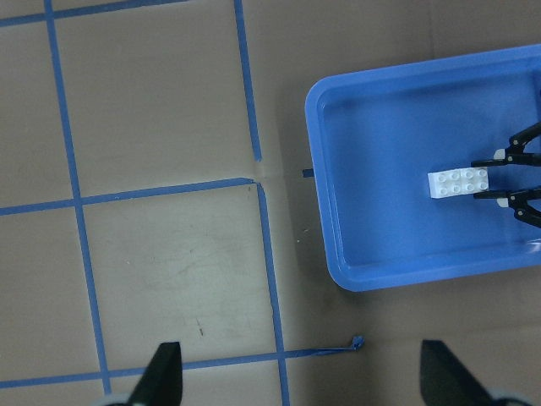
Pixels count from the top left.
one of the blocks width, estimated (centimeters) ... 3.3
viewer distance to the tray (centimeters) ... 48.5
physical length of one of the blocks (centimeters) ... 7.1
